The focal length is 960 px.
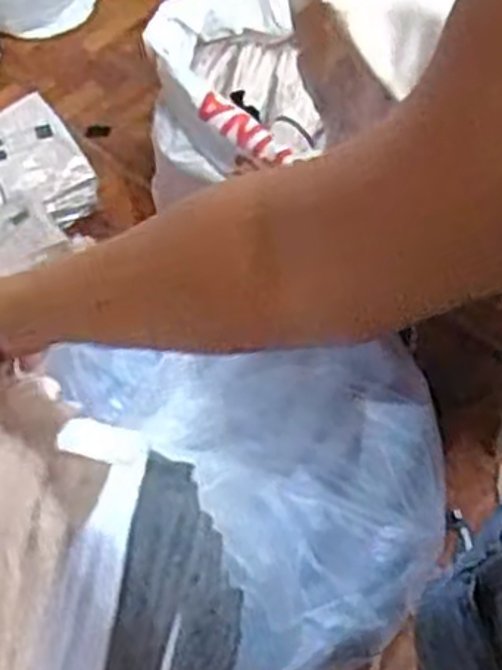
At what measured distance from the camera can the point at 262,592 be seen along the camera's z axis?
3.237 feet

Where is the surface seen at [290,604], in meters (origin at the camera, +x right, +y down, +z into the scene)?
(0.043, 0.258, 0.995)

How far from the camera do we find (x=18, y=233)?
1.398 m

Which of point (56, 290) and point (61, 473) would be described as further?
point (61, 473)

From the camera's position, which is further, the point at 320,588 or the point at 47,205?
the point at 47,205

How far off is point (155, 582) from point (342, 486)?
40.4cm

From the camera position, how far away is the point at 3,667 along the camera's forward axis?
0.549m

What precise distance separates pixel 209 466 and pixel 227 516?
0.219ft

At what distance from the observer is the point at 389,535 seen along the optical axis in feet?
3.416

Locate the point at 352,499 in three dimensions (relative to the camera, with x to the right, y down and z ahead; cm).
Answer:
(11.1, 17.2, 106.0)

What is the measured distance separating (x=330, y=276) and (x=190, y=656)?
0.472m

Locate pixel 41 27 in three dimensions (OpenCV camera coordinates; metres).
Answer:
(-0.373, -0.554, 1.729)

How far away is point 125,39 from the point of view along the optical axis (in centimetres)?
174.0

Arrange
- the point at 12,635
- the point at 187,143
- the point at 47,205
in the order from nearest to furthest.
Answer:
the point at 12,635
the point at 187,143
the point at 47,205

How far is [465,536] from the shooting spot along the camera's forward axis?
4.143ft

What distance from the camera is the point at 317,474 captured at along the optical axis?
107.6 centimetres

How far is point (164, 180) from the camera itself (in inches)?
63.00

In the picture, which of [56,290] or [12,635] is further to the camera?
[12,635]

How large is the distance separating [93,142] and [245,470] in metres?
0.749

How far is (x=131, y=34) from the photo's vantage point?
1.749m

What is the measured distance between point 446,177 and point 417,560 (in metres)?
0.843

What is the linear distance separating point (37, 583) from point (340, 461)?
0.573 meters

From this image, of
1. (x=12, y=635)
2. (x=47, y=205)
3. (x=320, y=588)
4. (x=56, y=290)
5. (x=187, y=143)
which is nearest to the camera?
(x=56, y=290)
